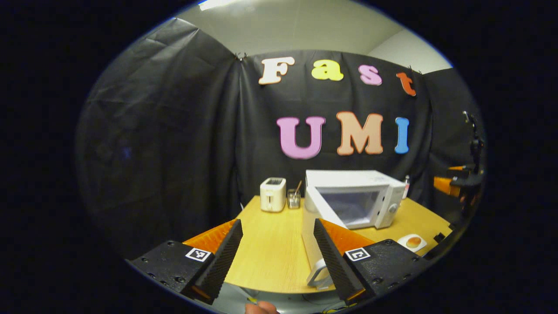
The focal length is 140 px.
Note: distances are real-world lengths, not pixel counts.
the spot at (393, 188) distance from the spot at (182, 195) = 85.9 centimeters
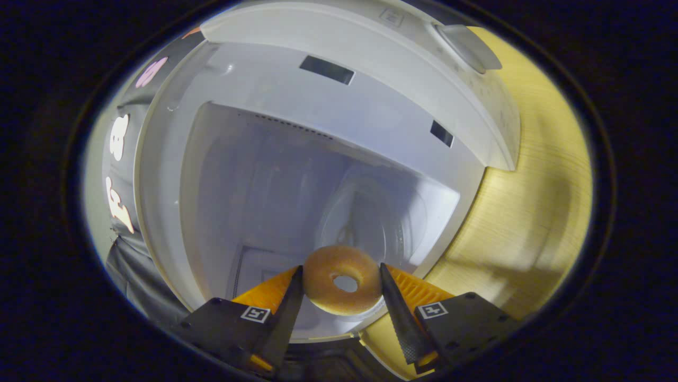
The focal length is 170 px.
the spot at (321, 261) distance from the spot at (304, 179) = 19.3 centimeters
